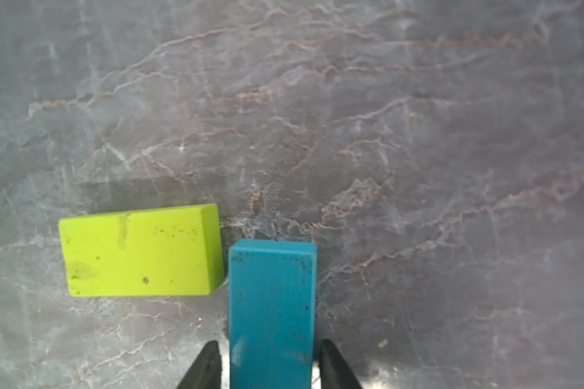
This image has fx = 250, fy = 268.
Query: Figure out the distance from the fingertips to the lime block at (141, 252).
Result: 62 mm away.
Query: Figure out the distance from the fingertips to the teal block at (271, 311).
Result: 25 mm away.
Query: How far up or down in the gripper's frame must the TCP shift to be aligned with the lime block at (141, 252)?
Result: Go 36 mm up.
